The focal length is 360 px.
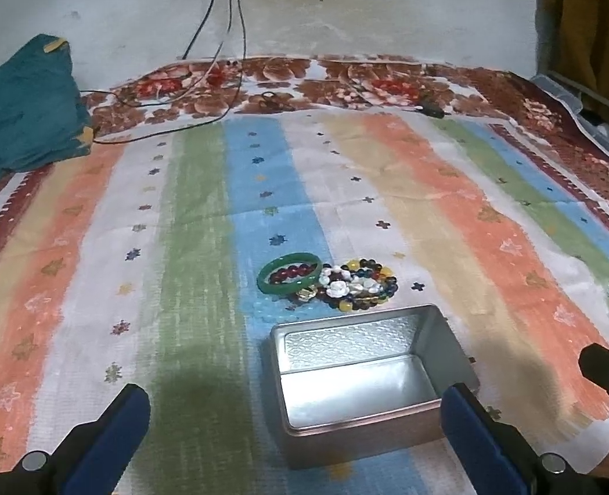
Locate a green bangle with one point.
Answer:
[289,275]

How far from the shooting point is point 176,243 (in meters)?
0.444

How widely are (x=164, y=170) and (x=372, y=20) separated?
0.865 m

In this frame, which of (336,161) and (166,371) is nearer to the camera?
(166,371)

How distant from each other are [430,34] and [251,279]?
1.136 metres

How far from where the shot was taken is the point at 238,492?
213 mm

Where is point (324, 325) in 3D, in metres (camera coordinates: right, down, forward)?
(0.016, 0.061, 0.276)

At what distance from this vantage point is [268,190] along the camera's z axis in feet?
1.810

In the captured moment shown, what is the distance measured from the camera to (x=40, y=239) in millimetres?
451

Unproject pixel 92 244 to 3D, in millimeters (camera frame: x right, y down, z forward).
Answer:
(-296, -11, 438)

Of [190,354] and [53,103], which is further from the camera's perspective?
[53,103]

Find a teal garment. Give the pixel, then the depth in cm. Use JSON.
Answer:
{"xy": [22, 110], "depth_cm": 66.6}

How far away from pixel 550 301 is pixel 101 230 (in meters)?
0.630

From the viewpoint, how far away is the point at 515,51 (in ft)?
3.560

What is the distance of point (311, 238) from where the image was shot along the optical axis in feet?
1.504

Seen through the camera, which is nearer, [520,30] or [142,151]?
[142,151]

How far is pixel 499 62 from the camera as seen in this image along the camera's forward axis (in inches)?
43.87

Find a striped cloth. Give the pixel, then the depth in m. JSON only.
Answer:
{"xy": [464, 197], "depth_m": 0.557}

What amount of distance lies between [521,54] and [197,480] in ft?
5.329

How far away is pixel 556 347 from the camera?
32.2cm

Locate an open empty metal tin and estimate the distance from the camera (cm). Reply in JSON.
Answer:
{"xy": [356, 380], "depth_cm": 30.0}
